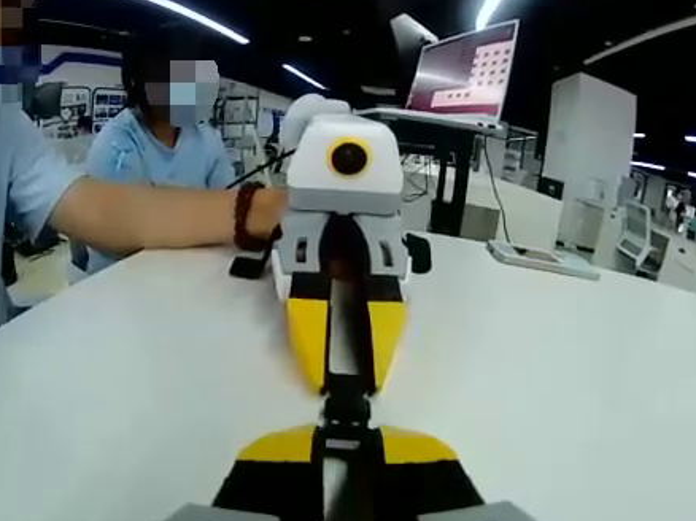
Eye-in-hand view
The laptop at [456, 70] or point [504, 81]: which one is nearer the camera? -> point [504, 81]
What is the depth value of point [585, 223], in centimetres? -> 354.9 centimetres
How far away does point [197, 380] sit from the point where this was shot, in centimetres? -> 14.9 centimetres
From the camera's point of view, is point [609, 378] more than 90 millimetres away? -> yep
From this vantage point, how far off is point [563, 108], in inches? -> 147.7 inches
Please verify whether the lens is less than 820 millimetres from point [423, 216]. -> nope
